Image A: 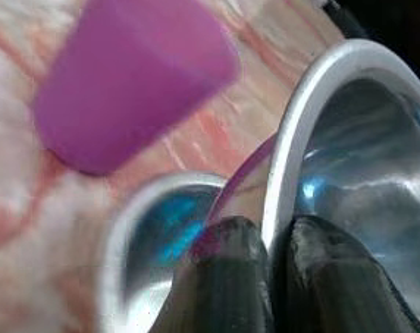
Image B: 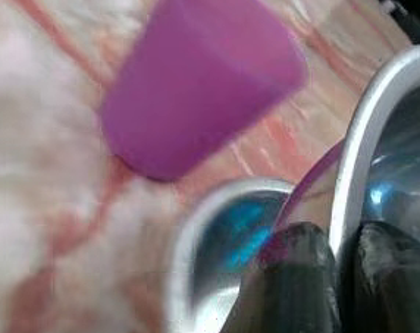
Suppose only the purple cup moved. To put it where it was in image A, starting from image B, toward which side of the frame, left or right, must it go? Left
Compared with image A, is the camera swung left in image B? Yes
